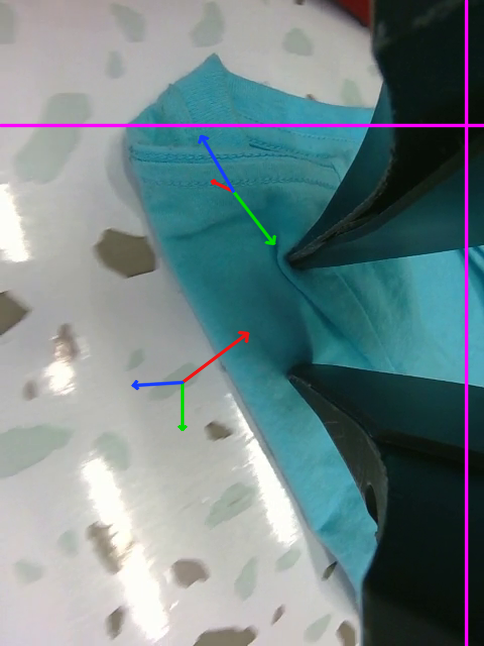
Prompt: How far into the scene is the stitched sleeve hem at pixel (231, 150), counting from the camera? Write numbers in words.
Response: fourteen centimetres

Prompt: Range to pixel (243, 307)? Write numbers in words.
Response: fourteen centimetres

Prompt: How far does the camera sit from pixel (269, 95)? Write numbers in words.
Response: fourteen centimetres

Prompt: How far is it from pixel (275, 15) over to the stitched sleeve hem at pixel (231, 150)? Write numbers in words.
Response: six centimetres

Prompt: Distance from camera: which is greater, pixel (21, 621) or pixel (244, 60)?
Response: pixel (244, 60)

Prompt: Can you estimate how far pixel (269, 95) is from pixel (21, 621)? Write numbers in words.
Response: nineteen centimetres

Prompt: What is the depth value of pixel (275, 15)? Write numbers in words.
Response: fifteen centimetres

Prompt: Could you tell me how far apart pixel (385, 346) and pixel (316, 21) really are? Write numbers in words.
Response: thirteen centimetres

